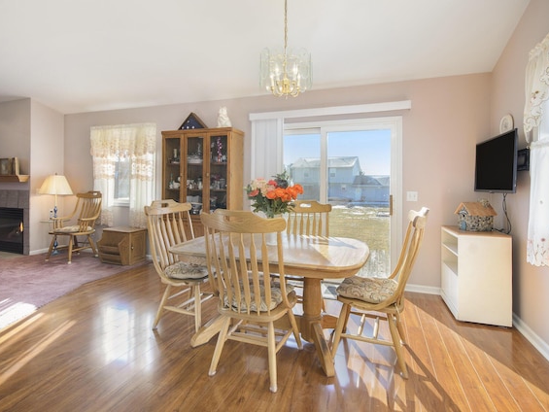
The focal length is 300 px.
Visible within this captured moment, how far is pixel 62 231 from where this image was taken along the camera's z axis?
4.56 metres

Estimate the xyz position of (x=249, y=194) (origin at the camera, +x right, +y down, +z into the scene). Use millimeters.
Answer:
(-182, -81, 2165)

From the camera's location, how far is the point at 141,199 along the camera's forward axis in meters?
4.62

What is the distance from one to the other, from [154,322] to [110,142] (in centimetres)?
354

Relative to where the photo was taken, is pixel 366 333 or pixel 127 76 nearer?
pixel 366 333

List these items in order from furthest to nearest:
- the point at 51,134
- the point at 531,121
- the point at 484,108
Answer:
the point at 51,134, the point at 484,108, the point at 531,121

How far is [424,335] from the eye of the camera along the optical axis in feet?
7.46

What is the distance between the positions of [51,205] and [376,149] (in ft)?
17.9

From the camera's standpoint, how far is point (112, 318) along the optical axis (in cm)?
258

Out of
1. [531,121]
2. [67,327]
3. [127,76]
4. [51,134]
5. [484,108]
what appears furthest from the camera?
[51,134]

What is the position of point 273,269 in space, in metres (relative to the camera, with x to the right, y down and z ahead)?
(0.00, 0.38, 1.79)

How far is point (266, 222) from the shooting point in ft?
4.96

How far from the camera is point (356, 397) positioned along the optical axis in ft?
5.18

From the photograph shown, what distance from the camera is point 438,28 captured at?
2647 mm

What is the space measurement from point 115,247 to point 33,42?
2645 millimetres

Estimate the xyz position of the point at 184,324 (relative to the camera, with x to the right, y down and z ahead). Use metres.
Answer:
(-0.74, 0.97, 2.47)

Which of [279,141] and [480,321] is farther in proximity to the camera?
[279,141]

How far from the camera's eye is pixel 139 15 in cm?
280

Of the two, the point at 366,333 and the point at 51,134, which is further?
the point at 51,134

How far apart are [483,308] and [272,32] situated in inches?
123

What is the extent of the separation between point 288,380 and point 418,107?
3015mm

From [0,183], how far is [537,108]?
7215mm

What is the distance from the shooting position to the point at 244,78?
3.68 meters
